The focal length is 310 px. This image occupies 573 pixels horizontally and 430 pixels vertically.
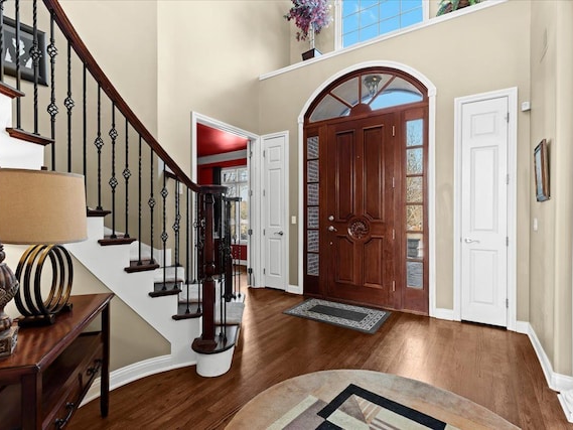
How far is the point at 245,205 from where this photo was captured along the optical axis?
718 cm

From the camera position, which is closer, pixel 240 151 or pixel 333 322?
pixel 333 322

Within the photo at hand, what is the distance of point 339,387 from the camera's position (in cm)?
174

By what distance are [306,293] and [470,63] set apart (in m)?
3.40

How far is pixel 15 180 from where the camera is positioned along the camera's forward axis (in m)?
1.09

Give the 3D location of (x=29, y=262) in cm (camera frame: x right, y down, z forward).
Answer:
(-107, 20, 126)

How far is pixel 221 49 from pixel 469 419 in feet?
14.7

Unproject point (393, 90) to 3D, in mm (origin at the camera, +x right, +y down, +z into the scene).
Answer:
(1319, -1545, 3794)

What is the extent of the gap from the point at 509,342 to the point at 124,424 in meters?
3.17

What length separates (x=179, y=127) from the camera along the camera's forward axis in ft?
11.6

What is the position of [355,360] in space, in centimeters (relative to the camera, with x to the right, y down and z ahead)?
(57, 119, 250)

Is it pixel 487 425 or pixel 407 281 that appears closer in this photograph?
pixel 487 425

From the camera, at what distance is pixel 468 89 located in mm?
3329

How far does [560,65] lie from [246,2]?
4.06 meters

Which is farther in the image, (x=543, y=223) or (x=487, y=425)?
(x=543, y=223)

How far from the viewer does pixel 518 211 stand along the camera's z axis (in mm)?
3087

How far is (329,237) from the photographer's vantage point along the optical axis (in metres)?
4.19

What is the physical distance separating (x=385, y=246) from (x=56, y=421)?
336cm

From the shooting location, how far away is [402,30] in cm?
369

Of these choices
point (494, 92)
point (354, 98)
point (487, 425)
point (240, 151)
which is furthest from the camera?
point (240, 151)

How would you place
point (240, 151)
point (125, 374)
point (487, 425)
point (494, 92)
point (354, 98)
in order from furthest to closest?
point (240, 151) → point (354, 98) → point (494, 92) → point (125, 374) → point (487, 425)

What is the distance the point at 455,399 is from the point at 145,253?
271 cm

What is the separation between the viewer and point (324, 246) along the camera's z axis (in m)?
4.24
